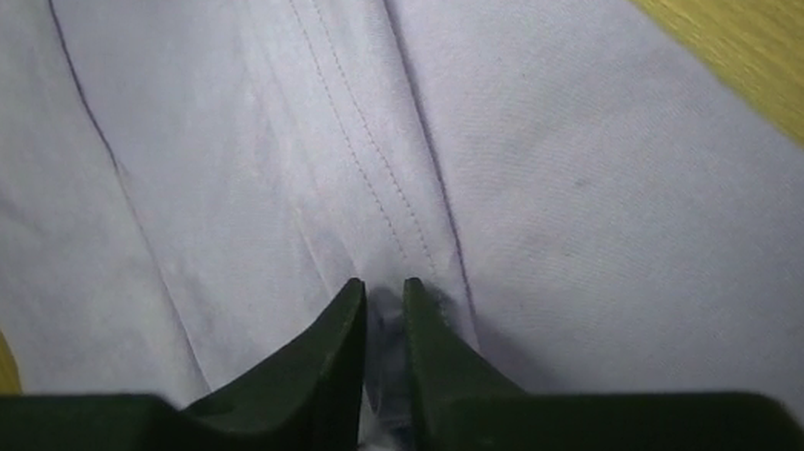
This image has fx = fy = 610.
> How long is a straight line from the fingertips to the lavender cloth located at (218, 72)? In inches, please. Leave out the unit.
3.6
